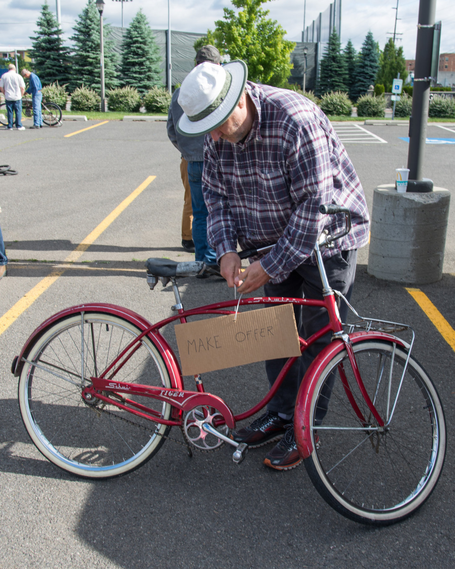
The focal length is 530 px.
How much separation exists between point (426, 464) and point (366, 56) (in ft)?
187

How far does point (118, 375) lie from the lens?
3.14 m

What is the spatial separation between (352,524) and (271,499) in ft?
1.24

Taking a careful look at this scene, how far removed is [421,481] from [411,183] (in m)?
3.40

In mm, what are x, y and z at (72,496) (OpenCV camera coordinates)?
(-735, 1007, 2498)

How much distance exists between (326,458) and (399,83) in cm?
2771

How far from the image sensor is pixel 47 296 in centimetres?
481

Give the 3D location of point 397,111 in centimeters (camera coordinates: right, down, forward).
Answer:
(869, -886, 2691)

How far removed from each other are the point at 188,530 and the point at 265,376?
1386mm

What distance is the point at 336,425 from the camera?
9.62 ft

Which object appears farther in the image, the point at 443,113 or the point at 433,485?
the point at 443,113

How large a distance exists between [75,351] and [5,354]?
0.78 metres

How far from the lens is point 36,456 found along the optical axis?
2.78m

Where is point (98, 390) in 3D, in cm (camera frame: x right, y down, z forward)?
(-63, 52, 257)

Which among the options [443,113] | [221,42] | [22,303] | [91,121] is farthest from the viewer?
[221,42]

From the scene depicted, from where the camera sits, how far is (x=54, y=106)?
18891mm

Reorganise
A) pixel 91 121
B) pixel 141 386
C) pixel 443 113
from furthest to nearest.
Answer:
pixel 443 113 → pixel 91 121 → pixel 141 386

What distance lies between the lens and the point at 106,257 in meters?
5.93

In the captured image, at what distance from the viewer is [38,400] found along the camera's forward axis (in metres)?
3.18

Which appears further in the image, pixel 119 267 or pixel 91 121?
pixel 91 121

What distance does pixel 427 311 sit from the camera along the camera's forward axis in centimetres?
443

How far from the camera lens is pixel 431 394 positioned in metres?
2.36
